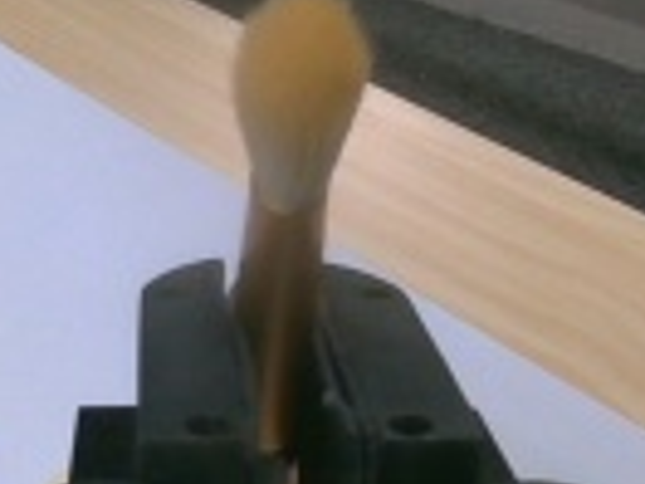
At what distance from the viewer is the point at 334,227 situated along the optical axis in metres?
0.406

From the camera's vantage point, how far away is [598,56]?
5.302ft

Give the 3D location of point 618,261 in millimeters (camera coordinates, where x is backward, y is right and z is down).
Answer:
(-402, 104, 8)

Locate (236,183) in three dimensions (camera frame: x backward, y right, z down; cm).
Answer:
(-39.5, -3.3, -2.1)

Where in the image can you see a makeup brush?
[295, 144]

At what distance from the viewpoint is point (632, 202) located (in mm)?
1412

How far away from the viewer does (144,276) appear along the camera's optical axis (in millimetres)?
360

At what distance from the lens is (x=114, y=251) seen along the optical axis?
369mm

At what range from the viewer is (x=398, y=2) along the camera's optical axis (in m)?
1.719

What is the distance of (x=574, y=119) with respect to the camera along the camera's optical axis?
4.990 ft

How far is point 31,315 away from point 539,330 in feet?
0.568

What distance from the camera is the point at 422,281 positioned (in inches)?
15.47

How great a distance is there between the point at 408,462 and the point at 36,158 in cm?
34.8
